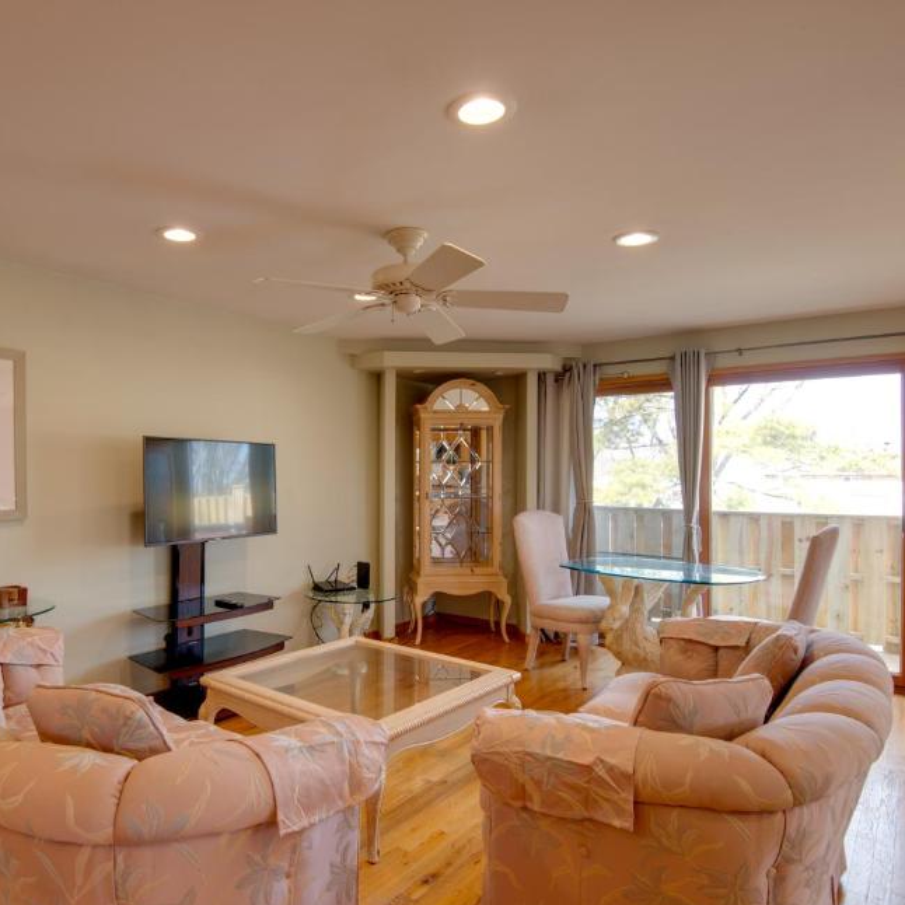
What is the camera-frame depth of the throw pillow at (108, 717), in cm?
150.9
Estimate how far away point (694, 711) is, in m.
1.632
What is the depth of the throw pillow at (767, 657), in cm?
219.7
